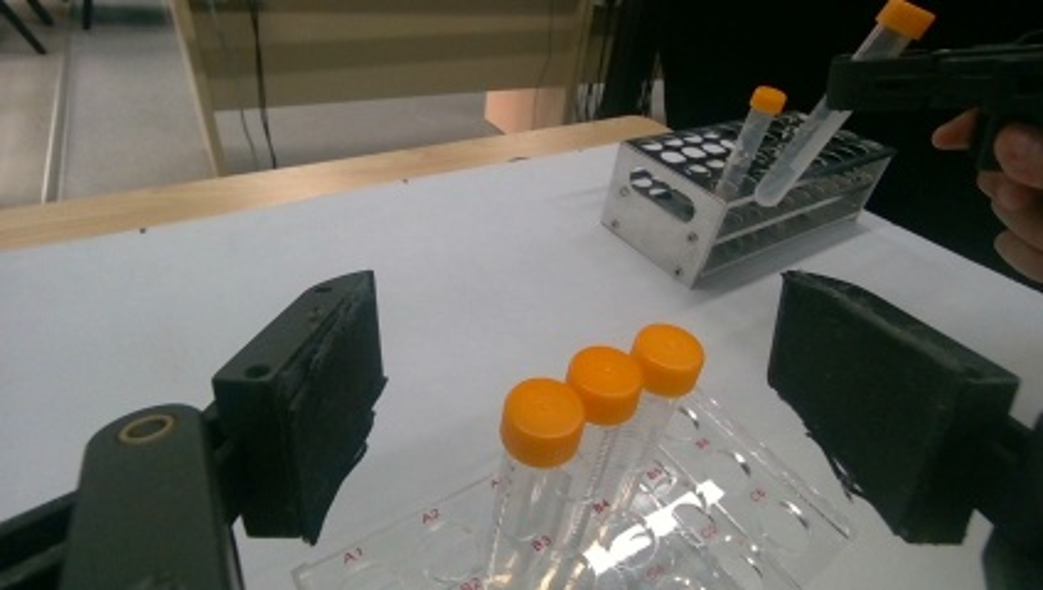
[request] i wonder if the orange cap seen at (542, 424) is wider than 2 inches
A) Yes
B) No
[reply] B
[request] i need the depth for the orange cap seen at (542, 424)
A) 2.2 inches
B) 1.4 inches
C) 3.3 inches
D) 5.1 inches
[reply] D
